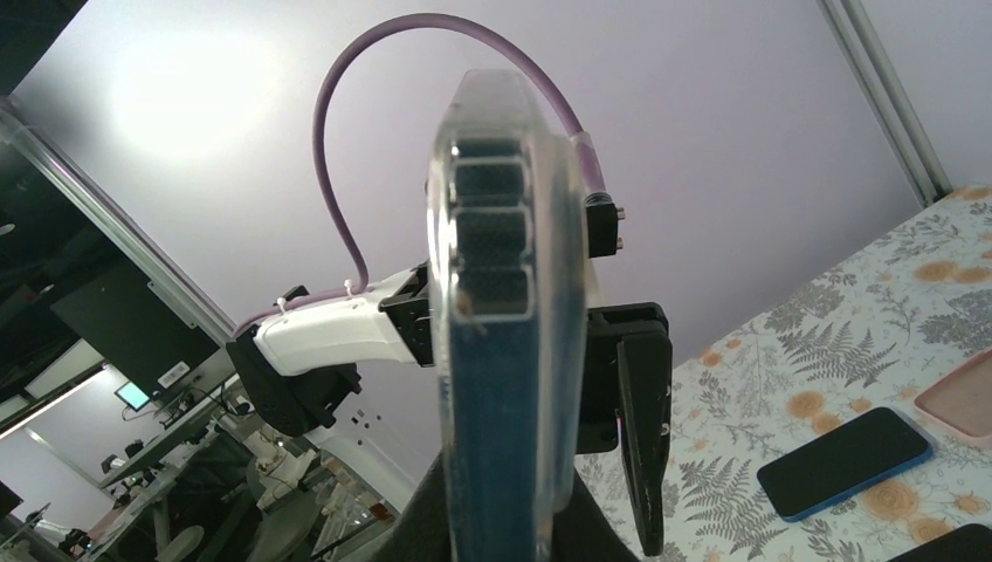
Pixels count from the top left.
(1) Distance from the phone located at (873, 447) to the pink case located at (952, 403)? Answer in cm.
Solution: roughly 8.2 cm
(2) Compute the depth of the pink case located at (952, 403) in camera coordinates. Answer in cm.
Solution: roughly 46.9 cm
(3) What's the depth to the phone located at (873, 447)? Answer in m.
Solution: roughly 0.479 m
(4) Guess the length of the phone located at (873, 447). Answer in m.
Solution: roughly 0.148 m
